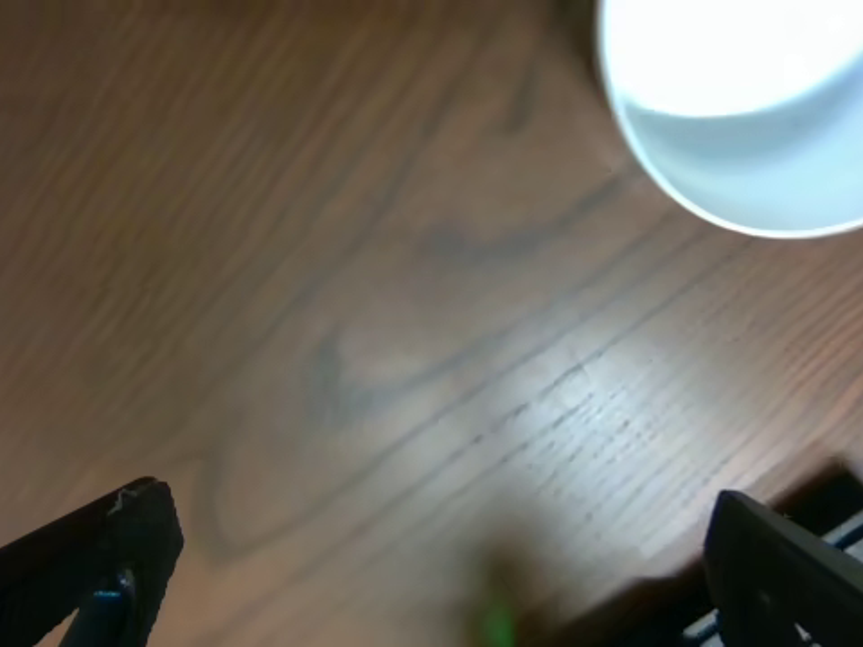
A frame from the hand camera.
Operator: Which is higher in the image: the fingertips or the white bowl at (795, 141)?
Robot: The white bowl at (795, 141)
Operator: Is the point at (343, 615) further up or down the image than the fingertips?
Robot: Down
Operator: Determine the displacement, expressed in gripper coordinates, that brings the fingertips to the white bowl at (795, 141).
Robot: 119 mm right, 46 mm up, 128 mm forward
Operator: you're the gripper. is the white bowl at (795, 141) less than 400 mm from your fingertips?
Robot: Yes
